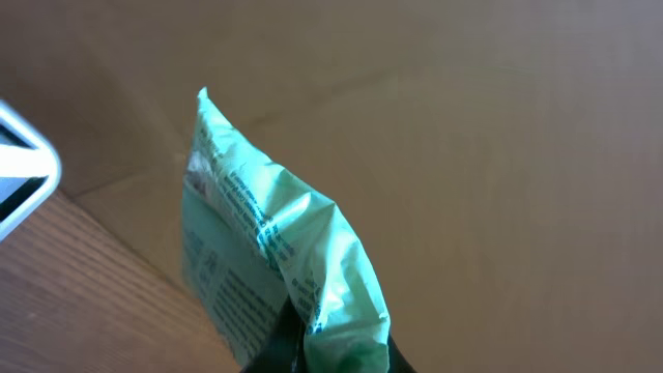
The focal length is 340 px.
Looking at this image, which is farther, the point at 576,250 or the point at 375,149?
the point at 576,250

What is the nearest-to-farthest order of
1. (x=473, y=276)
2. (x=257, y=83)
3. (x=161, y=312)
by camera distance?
1. (x=257, y=83)
2. (x=161, y=312)
3. (x=473, y=276)

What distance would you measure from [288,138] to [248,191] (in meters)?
0.199

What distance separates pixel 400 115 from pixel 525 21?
0.339ft

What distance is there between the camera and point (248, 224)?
0.089 metres

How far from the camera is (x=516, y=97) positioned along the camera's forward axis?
0.257 meters

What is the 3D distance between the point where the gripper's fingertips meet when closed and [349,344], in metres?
0.024

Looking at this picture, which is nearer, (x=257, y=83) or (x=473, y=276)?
(x=257, y=83)

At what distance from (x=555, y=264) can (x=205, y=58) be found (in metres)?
0.419

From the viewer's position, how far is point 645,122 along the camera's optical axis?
0.267 meters

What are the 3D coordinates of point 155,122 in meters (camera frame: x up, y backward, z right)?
(0.051, -0.276, -0.143)

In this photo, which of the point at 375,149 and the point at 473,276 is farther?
the point at 473,276

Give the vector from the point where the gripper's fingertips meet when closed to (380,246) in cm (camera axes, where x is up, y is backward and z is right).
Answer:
(-3.2, -27.4, 5.8)

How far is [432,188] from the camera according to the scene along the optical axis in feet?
1.037

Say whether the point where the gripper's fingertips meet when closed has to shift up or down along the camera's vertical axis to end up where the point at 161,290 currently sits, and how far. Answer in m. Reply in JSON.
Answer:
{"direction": "down", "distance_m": 0.075}

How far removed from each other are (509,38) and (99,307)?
38.3 cm

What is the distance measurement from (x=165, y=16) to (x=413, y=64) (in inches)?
6.92

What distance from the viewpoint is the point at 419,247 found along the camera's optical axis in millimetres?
369

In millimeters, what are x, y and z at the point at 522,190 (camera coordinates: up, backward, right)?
(-5, -315, 183)

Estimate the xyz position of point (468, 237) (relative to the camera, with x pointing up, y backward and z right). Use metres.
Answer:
(-0.057, -0.358, 0.150)

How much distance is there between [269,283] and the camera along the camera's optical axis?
9.3 centimetres

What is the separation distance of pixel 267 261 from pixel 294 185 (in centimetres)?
2.1

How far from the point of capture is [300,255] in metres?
0.082

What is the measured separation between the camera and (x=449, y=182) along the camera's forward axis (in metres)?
0.312

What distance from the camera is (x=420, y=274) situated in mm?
399

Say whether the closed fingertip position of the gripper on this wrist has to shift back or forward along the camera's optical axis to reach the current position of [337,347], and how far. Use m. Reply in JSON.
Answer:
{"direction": "back", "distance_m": 0.023}

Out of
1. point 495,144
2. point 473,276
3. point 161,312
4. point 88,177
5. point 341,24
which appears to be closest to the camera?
point 341,24
